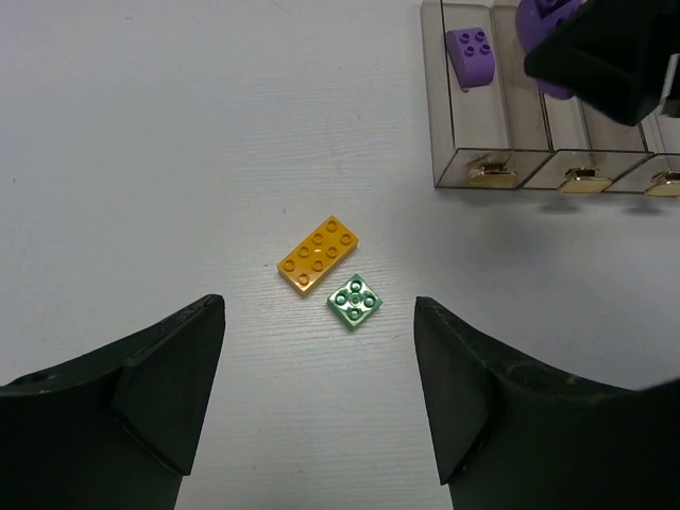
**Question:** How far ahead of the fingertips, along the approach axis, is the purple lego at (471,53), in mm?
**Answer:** 326 mm

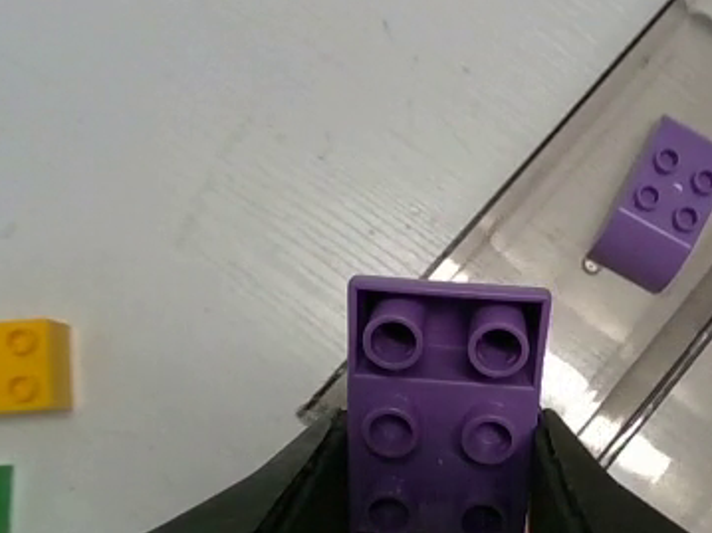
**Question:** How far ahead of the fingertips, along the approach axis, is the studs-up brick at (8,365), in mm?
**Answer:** 78 mm

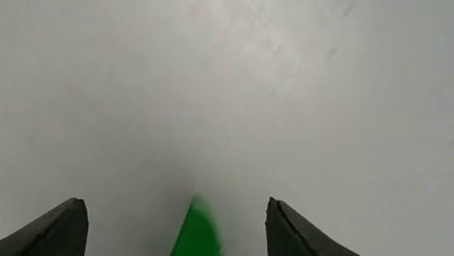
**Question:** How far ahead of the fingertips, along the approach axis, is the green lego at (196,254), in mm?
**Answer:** 32 mm

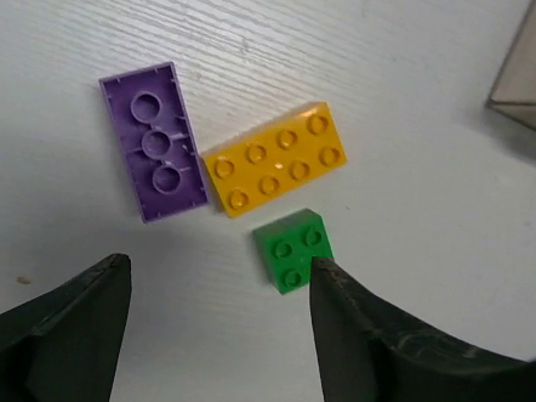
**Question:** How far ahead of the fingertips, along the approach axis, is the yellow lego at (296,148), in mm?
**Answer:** 82 mm

